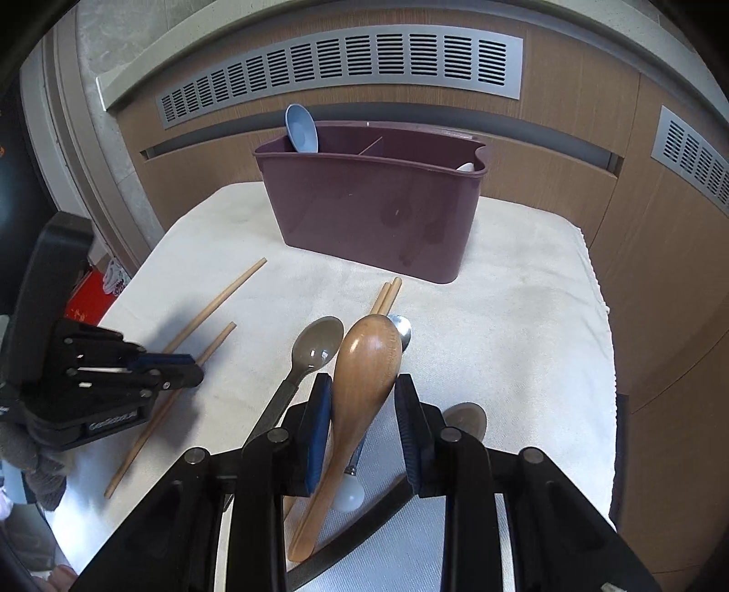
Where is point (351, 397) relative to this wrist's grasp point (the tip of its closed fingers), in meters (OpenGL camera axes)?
(-0.007, -0.007, -0.003)

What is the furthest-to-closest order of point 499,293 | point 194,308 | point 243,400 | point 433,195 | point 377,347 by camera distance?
point 194,308 → point 499,293 → point 243,400 → point 433,195 → point 377,347

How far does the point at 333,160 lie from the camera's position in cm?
17.4

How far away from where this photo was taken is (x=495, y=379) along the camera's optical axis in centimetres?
18.2

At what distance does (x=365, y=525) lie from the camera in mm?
129

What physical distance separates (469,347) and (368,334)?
4.04 inches

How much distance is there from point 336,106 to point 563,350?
1.164 feet

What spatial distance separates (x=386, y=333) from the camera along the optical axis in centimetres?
13.7

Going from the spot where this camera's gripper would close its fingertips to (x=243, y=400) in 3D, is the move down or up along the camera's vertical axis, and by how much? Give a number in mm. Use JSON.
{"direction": "down", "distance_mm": 35}

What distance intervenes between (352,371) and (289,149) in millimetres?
208

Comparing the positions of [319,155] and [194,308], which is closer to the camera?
[319,155]

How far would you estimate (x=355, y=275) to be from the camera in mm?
251

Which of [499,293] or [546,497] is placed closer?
[546,497]

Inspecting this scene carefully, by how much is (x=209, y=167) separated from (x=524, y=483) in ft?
1.828

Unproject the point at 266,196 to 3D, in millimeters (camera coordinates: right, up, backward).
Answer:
(-137, 156, -355)

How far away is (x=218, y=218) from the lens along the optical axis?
0.343 m

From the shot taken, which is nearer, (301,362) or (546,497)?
(546,497)

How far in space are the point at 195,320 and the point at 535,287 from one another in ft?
1.047

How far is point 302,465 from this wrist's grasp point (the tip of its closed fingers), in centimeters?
6.1

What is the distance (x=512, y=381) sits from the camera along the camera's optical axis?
0.178m

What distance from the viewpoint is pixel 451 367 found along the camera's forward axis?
0.194 meters

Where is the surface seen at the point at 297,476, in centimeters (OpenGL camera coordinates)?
(-1.9, -4.8, -6.9)

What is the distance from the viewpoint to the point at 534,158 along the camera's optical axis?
0.246 metres

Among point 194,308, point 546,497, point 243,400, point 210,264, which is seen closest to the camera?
point 546,497

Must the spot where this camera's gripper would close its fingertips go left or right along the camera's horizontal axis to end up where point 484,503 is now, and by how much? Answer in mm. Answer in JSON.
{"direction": "right", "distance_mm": 28}

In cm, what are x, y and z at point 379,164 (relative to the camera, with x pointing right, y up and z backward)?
(1.0, 9.3, -16.4)

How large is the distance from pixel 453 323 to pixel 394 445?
0.340ft
